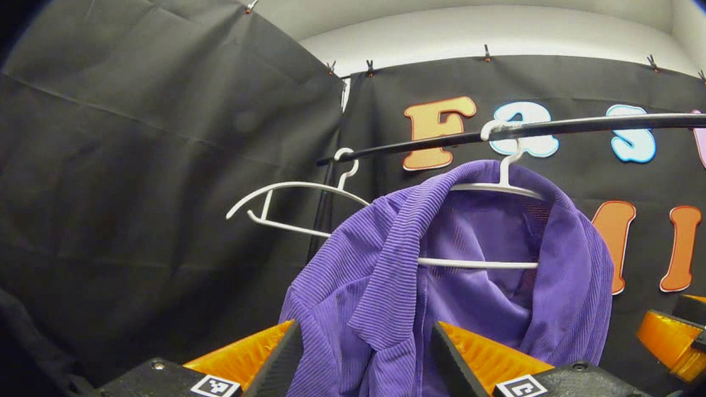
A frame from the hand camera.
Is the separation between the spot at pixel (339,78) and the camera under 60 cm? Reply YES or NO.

NO.

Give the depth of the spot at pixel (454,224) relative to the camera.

26.4 cm.

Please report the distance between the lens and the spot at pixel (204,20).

60.1 cm.

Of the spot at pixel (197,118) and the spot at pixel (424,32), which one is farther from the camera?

The spot at pixel (424,32).

